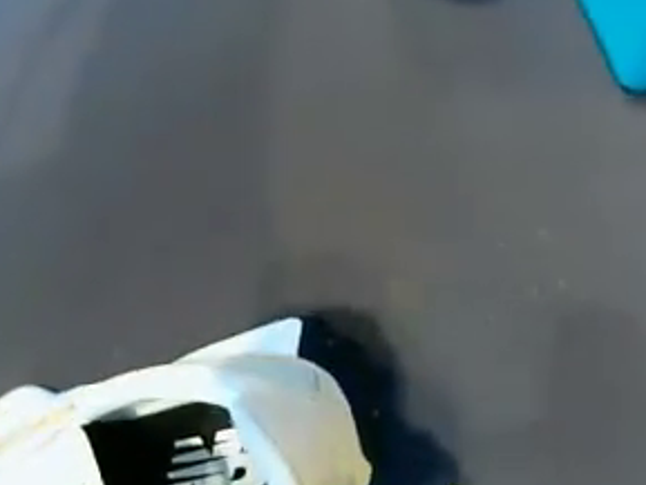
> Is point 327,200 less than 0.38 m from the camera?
Yes.
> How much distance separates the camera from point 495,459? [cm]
~21.4 cm.
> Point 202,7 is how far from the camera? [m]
~0.261 m.
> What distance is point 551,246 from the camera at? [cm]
~23.4 cm.
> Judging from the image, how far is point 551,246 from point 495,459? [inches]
~4.5 in.
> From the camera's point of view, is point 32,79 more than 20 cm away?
Yes.
